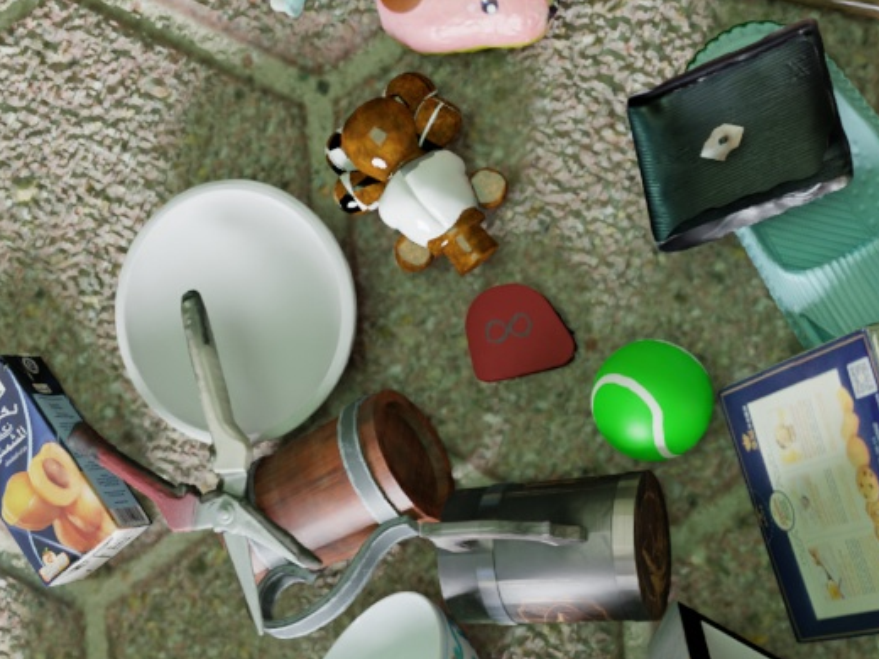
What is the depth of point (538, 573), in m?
0.77
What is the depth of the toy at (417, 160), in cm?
85.9
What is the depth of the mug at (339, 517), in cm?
84.9
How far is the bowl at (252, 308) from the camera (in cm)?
88.8
